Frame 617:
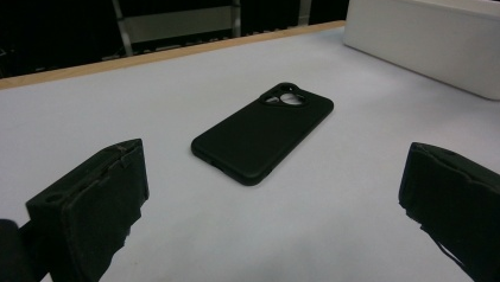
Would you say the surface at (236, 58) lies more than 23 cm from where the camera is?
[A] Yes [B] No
A
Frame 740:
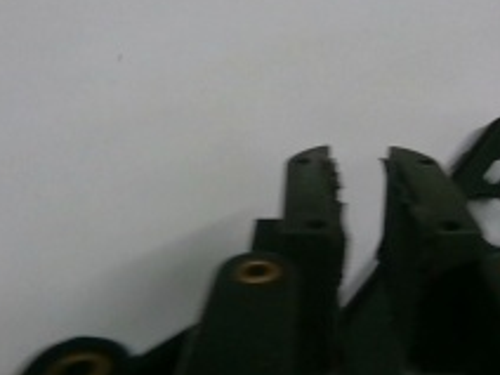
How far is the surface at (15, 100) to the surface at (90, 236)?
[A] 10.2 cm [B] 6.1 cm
B
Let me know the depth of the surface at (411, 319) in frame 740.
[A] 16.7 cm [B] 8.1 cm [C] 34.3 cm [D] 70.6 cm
B
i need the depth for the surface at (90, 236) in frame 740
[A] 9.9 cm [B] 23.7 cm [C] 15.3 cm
C
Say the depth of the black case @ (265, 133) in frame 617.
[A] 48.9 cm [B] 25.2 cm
B
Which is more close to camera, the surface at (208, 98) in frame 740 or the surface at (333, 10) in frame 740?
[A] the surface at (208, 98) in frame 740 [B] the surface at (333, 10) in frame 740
A
